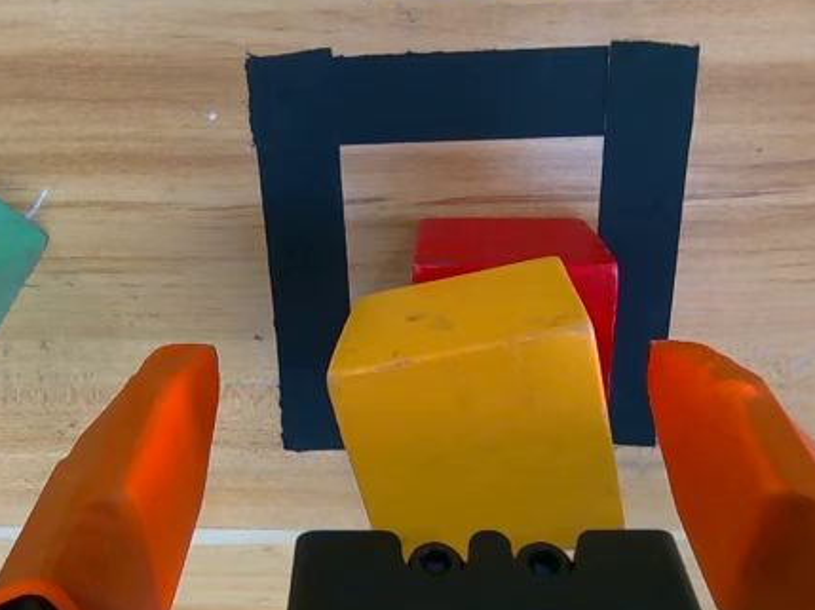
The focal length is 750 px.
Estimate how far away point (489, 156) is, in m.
0.18
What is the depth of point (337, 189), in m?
0.18
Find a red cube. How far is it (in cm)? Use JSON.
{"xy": [485, 244], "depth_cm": 16.3}
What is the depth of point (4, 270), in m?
0.17
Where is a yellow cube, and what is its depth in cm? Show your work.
Location: (472, 398)
Edge pixels: (345, 439), (603, 394)
Apparent size = sqrt((603 - 345)^2 + (439 - 394)^2) = 262 px
Physical size: about 4.0 cm
Distance from the camera = focal length * physical size / apparent size = 750 * 4.0 / 262 = 11.5 cm
